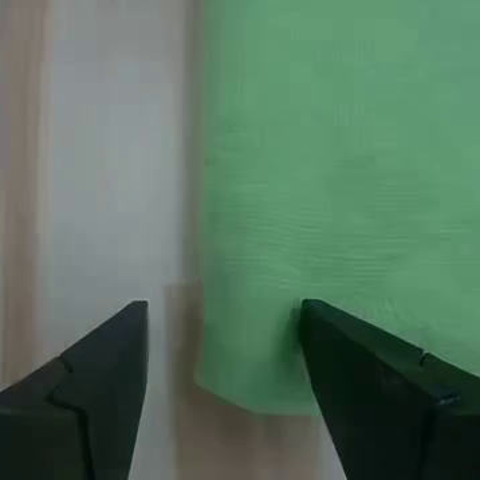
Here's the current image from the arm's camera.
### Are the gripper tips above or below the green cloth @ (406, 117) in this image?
below

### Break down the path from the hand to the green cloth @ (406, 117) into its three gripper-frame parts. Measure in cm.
right 5.7, up 4.5 and forward 4.0

